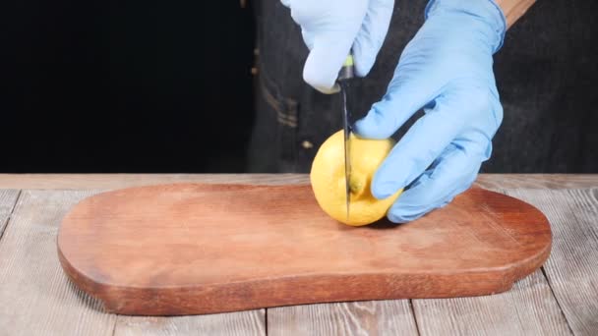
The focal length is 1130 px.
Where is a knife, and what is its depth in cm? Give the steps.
Position in the image: (347, 123)
Edge pixels: (347, 56), (347, 219)
Span in the image = 219 - 56 = 163 px
Physical span ≈ 11.3 cm
Depth = focal length × physical span / span in the image = 1130 × 11.3 / 163 = 78.3 cm
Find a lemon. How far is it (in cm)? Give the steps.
Position in the image: (357, 182)
Edge pixels: (341, 130), (355, 225)
Span in the image = √((355 - 341)² + (225 - 130)²) = 96 px
Physical span ≈ 6.7 cm
Depth = focal length × physical span / span in the image = 1130 × 6.7 / 96 = 78.9 cm
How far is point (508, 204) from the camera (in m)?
0.839
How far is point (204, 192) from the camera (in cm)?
84.2
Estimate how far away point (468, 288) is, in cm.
76.2
